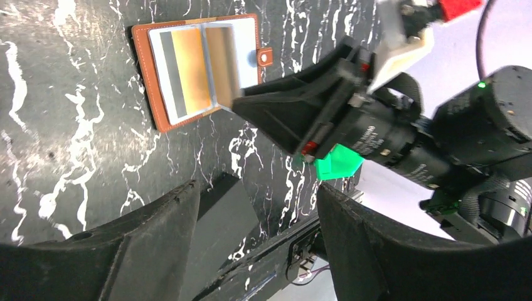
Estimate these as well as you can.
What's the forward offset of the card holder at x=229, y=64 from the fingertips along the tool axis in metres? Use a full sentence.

The along-axis distance from the fingertips to the card holder at x=229, y=64 works out to 0.176 m.

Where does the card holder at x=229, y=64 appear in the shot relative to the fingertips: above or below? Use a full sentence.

In the shot, the card holder at x=229, y=64 is above the fingertips.

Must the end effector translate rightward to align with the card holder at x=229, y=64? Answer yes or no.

no

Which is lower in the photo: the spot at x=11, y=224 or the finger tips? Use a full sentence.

In the photo, the spot at x=11, y=224 appears lower than the finger tips.

